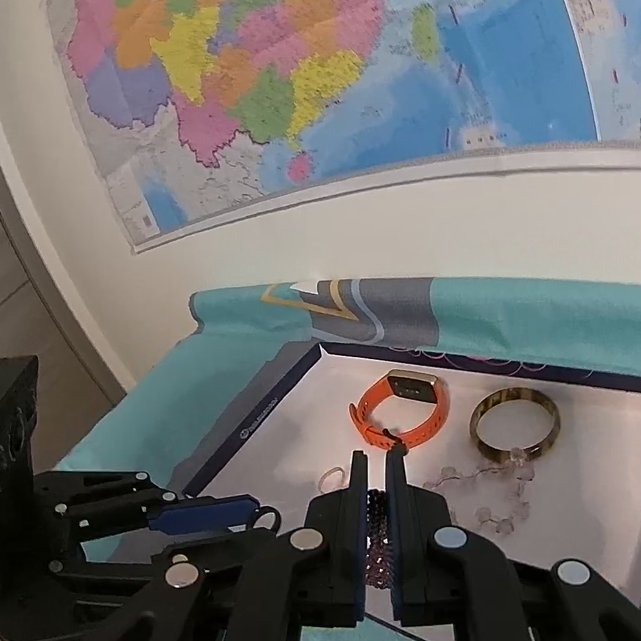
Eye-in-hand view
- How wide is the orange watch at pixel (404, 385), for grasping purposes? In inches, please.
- 3 inches
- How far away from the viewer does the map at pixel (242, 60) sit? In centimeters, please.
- 30 centimeters
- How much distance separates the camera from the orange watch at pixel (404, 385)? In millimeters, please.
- 304 millimeters
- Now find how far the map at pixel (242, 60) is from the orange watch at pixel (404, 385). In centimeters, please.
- 36 centimeters
